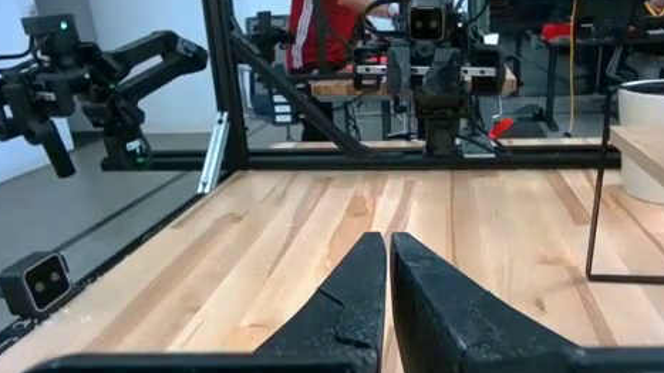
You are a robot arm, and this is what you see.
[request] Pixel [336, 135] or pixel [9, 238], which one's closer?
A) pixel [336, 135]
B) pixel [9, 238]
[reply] A) pixel [336, 135]
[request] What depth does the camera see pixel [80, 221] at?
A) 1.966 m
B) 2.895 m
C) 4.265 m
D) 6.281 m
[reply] B) 2.895 m
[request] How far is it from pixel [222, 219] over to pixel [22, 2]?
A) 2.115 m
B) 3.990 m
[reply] B) 3.990 m
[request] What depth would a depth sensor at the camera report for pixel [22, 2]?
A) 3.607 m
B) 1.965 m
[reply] A) 3.607 m
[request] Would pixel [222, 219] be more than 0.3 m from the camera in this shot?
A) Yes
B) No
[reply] A) Yes
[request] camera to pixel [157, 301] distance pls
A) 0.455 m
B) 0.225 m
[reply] A) 0.455 m
